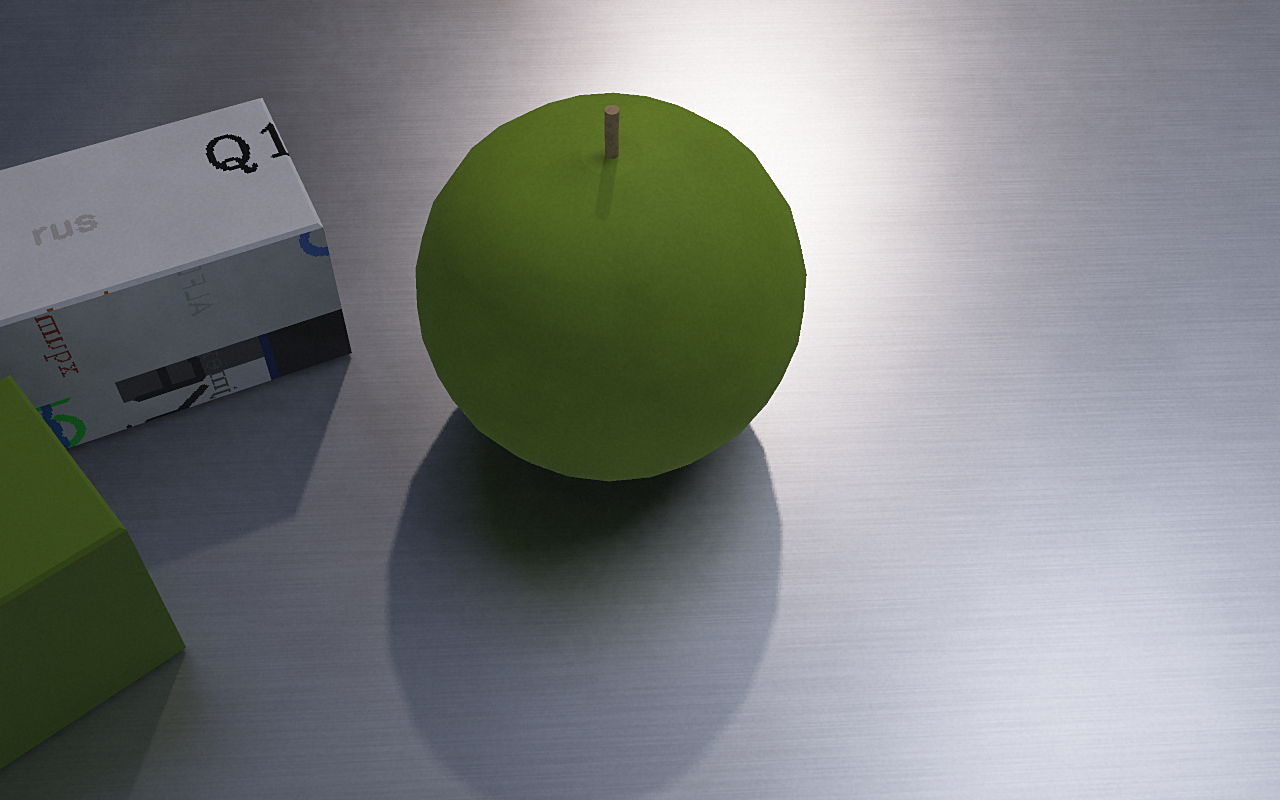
**pixel (x=187, y=319) further than 60 cm from cam**
no

**Between pixel (x=643, y=328) and pixel (x=187, y=319), how far is it in centimetres?**
approximately 9.9 cm

**Pixel (x=412, y=775): more than 10 cm from the lens or not?**
yes

**Looking at this photo, is pixel (x=133, y=527) farther from the camera than pixel (x=643, y=328)?**
yes

